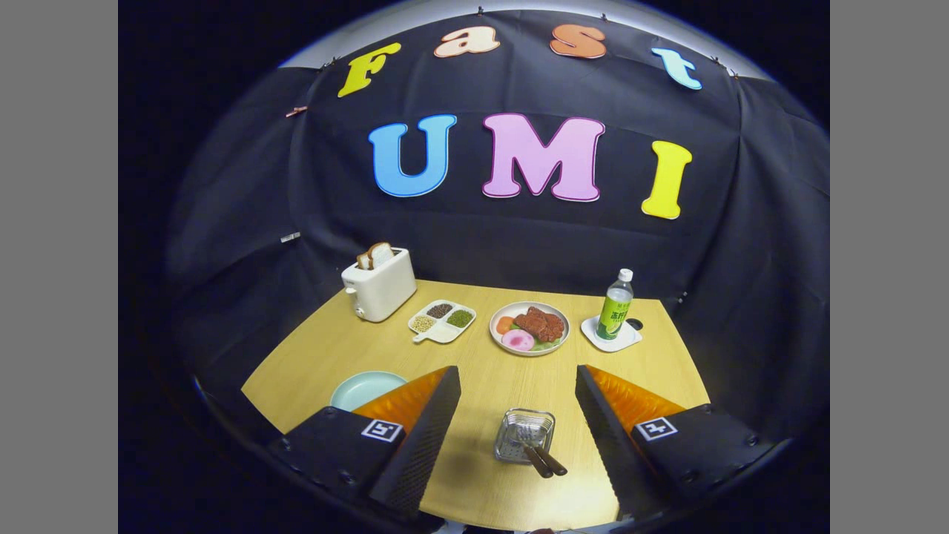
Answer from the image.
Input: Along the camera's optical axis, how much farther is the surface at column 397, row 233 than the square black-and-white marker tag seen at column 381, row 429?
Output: About 0.792m.
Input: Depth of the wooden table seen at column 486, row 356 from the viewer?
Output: About 0.526m.
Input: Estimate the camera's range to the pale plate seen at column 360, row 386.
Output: Looks like 0.429m.
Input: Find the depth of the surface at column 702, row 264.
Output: Looks like 0.599m.
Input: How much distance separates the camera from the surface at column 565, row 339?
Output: I'd say 0.502m.
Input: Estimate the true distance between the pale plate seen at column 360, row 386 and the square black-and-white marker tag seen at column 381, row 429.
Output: Looks like 0.479m.
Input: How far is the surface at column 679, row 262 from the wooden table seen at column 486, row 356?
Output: Roughly 0.724m in a straight line.
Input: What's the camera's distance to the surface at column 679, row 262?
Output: That's 0.610m.
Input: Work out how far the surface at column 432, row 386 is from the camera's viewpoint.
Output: I'd say 0.117m.
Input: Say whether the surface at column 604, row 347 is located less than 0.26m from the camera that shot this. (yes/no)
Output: No.
